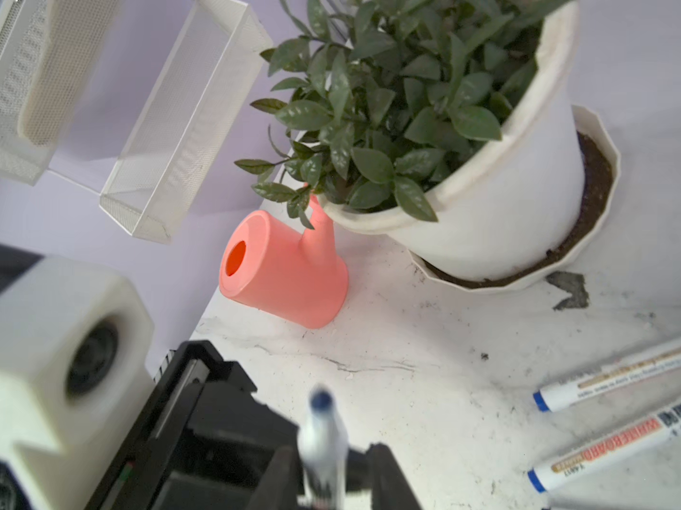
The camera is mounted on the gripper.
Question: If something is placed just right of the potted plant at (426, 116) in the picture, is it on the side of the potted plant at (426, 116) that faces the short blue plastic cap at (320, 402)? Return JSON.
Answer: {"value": "no"}

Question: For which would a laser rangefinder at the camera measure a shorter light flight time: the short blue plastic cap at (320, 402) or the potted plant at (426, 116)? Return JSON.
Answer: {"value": "the short blue plastic cap"}

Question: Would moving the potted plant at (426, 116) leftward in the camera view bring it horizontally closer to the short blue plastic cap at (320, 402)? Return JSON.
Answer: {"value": "yes"}

